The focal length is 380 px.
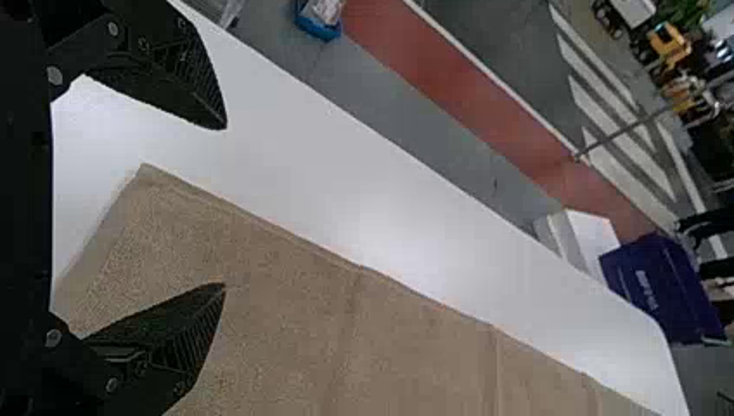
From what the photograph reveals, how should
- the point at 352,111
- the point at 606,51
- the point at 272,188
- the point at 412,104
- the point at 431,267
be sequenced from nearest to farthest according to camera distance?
the point at 272,188 < the point at 431,267 < the point at 352,111 < the point at 412,104 < the point at 606,51

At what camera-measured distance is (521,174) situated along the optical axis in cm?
250.5

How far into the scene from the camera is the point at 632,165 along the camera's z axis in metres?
4.33

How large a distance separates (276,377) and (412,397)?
0.437ft

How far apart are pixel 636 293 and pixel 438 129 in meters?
1.34

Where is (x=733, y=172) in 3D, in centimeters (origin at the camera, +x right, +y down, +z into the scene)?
(655.6, -60.9, 666.2)

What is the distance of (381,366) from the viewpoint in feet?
1.09

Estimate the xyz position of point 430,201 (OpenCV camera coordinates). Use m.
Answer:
(0.078, -0.006, 0.468)

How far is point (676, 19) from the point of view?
23.447 ft

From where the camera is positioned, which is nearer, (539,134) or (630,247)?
(630,247)

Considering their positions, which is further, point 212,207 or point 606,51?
point 606,51

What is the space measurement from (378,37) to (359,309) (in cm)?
213.5

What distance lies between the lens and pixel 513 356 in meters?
0.44

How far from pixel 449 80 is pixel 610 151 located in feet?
8.46

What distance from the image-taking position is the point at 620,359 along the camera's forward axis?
0.58 metres

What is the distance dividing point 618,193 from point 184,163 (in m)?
4.16

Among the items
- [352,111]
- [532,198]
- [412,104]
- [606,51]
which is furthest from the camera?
[606,51]

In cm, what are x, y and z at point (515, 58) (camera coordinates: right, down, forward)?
(138.0, -138.6, 348.3)

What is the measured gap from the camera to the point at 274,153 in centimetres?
36.0

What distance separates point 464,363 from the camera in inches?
15.42

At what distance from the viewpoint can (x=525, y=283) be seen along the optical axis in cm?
51.8

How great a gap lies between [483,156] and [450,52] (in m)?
0.89

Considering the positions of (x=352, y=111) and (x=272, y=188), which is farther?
(x=352, y=111)
